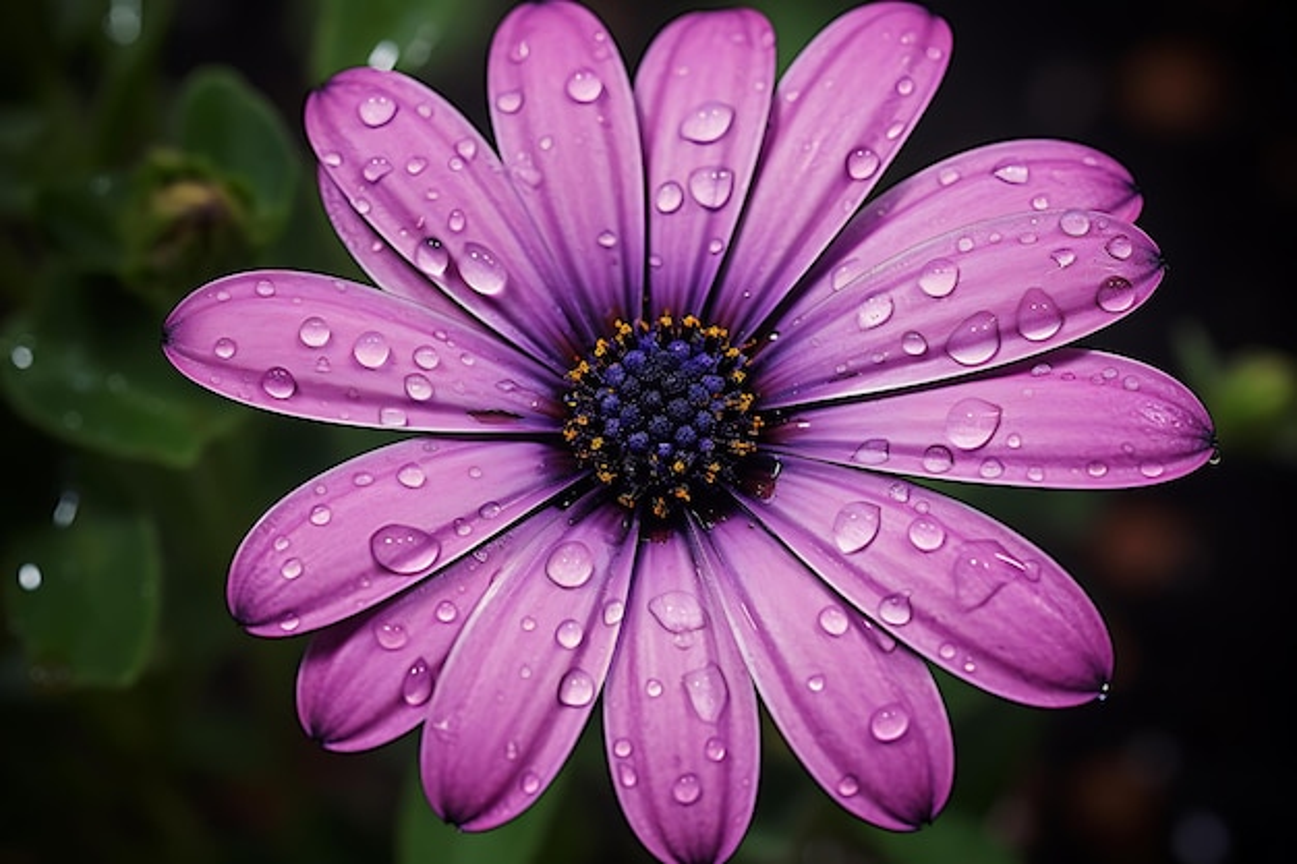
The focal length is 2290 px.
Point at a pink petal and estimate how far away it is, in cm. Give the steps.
Pixel: (1022, 427)
Endpoints: (773, 436), (1208, 419)
Size in pixels = sqrt((1208 - 773)^2 + (436 - 419)^2) = 435 px
True size ≈ 2.4 cm
Depth = focal length * true size / size in pixels = 2290 * 2.4 / 435 = 12.6 cm
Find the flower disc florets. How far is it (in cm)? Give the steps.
Pixel: (661, 411)
Endpoints: (610, 485), (722, 328)
Size in pixels = sqrt((722 - 610)^2 + (485 - 328)^2) = 193 px
True size ≈ 1.2 cm
Depth = focal length * true size / size in pixels = 2290 * 1.2 / 193 = 14.2 cm
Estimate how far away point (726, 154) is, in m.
0.14
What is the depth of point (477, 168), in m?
0.14
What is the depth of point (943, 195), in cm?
13.6
